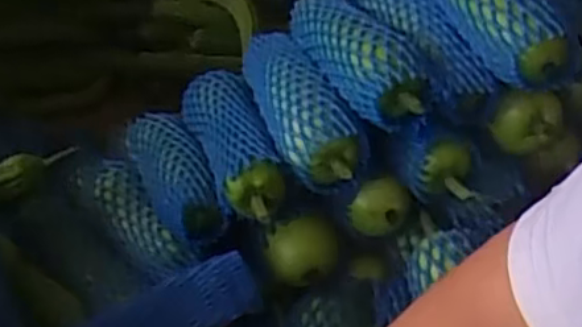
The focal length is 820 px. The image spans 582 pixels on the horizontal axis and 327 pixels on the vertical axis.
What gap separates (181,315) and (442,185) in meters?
0.243

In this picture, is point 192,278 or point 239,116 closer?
point 192,278

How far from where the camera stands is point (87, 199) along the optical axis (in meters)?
0.803

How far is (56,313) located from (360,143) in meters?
0.291

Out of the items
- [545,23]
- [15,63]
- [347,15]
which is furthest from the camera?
[15,63]

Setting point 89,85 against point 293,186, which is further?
point 89,85

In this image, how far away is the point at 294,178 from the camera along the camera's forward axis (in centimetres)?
67.5

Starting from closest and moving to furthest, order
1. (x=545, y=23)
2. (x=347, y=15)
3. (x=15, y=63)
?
(x=545, y=23) → (x=347, y=15) → (x=15, y=63)

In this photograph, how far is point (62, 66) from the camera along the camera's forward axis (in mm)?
1216

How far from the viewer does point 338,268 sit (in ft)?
2.356

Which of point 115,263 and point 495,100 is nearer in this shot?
point 495,100

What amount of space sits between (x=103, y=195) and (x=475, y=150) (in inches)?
13.99

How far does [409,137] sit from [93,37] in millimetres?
789

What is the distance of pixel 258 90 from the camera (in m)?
0.760

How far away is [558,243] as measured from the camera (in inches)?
11.40

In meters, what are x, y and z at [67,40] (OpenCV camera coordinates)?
(-0.343, -0.188, 1.289)

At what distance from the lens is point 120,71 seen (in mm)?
1236

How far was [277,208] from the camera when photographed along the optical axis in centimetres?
67.8

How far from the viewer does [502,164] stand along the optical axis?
2.290 feet

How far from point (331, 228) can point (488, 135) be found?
0.505 ft

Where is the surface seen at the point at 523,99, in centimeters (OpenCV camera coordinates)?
(19.1, -5.2, 67.5)

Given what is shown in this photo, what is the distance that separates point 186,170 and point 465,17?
26.9 centimetres

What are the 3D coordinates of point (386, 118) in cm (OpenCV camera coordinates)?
(7.6, -3.6, 65.5)
